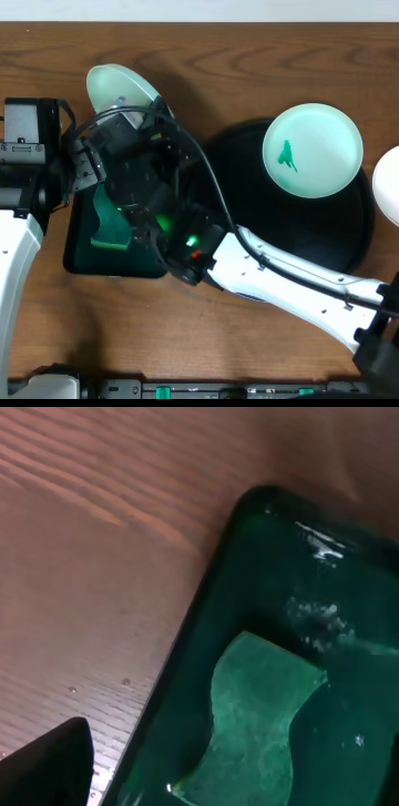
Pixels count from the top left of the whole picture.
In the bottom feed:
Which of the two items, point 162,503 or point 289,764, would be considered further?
point 162,503

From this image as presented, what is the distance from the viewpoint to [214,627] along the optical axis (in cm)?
27.8

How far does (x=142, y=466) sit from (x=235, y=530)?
8.3 centimetres

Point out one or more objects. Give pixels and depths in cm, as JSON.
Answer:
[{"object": "green tray", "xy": [216, 602], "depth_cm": 27.9}]

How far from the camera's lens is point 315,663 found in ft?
0.906

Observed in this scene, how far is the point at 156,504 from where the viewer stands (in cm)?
28.7

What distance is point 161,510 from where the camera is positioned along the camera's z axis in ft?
0.941

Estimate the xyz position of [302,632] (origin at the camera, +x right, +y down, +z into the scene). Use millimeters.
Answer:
(75, 19, 278)

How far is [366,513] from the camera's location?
0.943 feet

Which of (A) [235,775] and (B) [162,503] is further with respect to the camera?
(B) [162,503]

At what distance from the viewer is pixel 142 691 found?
0.910 ft

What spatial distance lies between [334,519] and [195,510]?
10.0 centimetres

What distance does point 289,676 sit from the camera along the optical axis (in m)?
0.249

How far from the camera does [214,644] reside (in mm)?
277

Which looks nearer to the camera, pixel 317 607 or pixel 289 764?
pixel 289 764

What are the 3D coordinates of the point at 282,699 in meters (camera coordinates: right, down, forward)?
(0.054, 0.060, 0.248)

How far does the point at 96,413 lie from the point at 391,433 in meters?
0.227

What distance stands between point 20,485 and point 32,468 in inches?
0.58
